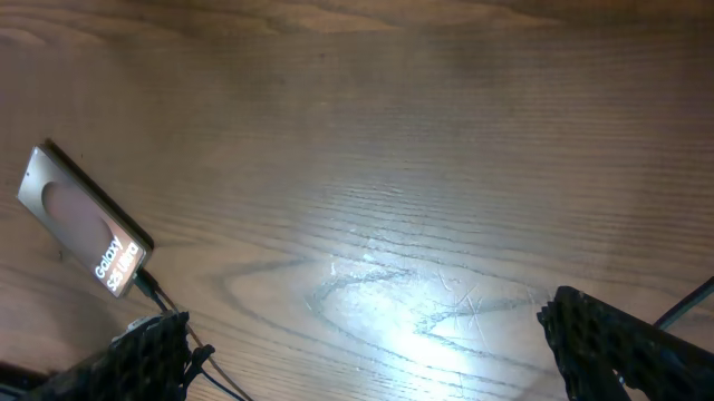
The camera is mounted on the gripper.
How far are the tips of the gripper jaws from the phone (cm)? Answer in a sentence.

The gap between the jaw tips and the phone is about 37.9 cm.

